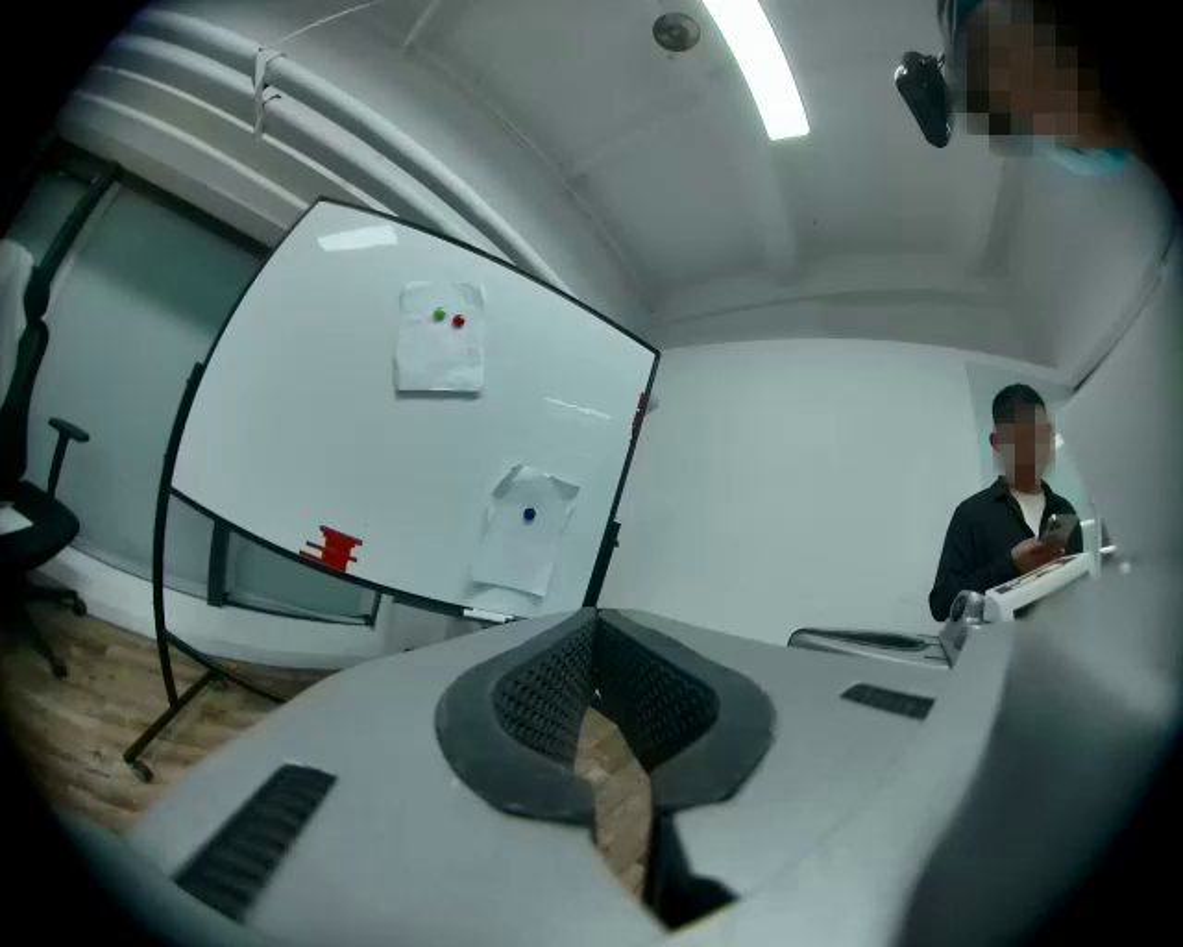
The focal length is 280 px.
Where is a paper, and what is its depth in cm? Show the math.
Pixel: (531, 504)
Edges: (505, 587), (542, 472)
Size in pixels = √((542 − 505)² + (587 − 472)²) = 121 px
Physical size ≈ 30.4 cm
Distance = focal length × physical size / size in pixels = 280 × 30.4 / 121 = 70.3 cm
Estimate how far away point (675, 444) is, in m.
1.76
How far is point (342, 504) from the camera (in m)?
0.49
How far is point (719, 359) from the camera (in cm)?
178.4
